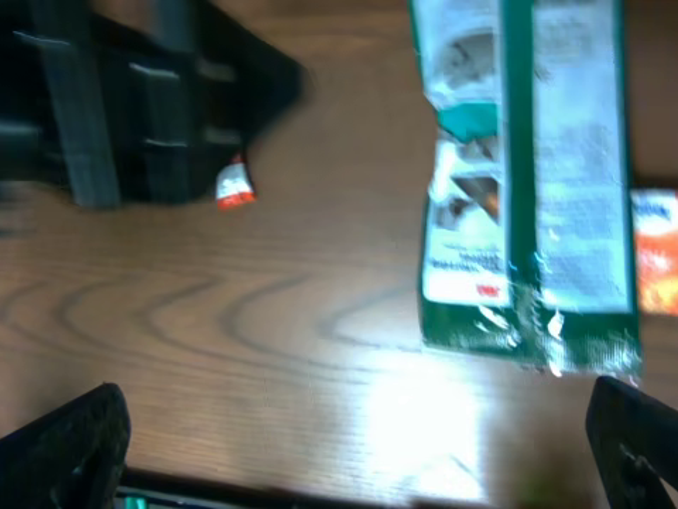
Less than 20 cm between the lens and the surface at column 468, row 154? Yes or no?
no
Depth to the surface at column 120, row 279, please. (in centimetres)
46.0 cm
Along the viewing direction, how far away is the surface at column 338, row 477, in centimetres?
40.2 cm
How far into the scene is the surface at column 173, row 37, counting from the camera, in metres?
0.133 m
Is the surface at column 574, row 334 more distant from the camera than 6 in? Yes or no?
yes
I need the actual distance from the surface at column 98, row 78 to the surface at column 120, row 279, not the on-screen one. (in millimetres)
364 mm
